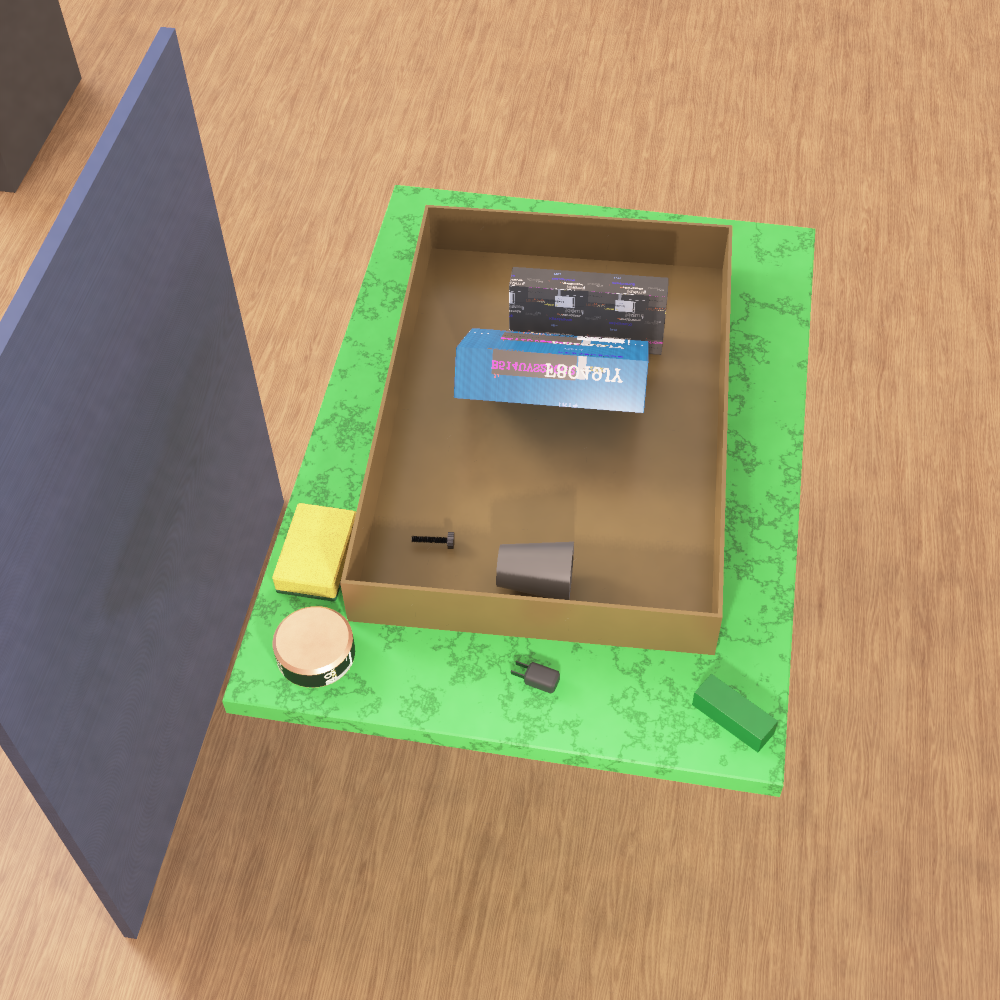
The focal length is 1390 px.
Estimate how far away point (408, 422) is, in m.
1.695
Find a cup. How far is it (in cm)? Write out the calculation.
Location: (536, 568)
Edges: (497, 564), (571, 571)
Apparent size = √((571 − 497)² + (571 − 564)²) = 74 px
Real size ≈ 8.1 cm
Depth = focal length × real size / apparent size = 1390 × 8.1 / 74 = 152.1 cm
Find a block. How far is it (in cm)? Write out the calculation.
Location: (734, 713)
Edges: (699, 687), (769, 738)
Apparent size = √((769 − 699)² + (738 − 687)²) = 87 px
Real size ≈ 8.7 cm
Depth = focal length × real size / apparent size = 1390 × 8.7 / 87 = 139.0 cm
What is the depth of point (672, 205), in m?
3.150
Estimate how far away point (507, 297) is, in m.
1.822
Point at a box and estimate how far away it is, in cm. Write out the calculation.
Location: (589, 305)
Edges: (509, 300), (665, 316)
Apparent size = √((665 − 509)² + (316 − 300)²) = 157 px
Real size ≈ 19.3 cm
Depth = focal length × real size / apparent size = 1390 × 19.3 / 157 = 170.9 cm
